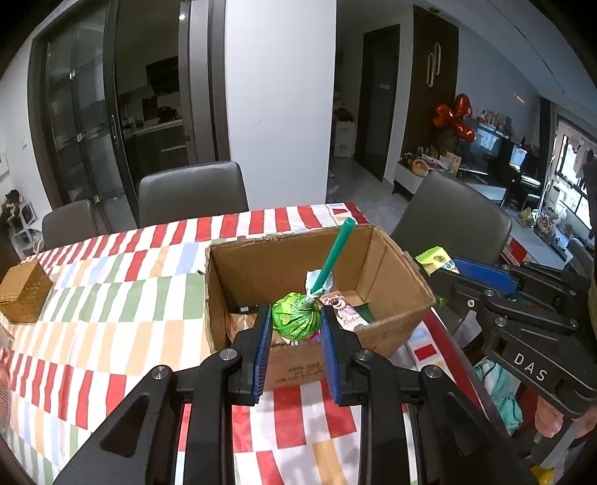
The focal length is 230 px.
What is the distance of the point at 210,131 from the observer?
1.176 metres

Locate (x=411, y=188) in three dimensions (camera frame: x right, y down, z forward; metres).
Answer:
(1.198, -0.676, 2.089)

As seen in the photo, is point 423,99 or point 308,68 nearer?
point 308,68

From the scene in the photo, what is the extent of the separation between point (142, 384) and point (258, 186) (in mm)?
1419

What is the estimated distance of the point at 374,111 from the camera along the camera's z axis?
256.6cm

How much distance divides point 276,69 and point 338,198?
152.4 centimetres

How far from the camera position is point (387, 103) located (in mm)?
2224

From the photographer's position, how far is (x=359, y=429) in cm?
22.9

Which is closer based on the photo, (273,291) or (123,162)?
(273,291)

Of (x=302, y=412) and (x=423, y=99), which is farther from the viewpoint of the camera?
(x=423, y=99)

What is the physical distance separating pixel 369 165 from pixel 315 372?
325.7 cm

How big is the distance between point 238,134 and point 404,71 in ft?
6.611

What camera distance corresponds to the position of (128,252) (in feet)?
1.608

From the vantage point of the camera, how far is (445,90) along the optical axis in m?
1.609

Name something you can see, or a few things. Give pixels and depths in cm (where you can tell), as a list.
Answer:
- candy packet (435, 260): 14.2 cm
- small brown woven box (24, 295)
- big green-wrapped lollipop (297, 316): 10.8 cm
- open cardboard box (407, 284): 26.1 cm

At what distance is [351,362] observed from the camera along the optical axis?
0.076 metres

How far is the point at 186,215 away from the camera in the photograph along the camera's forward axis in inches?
26.73

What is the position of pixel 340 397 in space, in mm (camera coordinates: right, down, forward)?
(15, 49, 66)
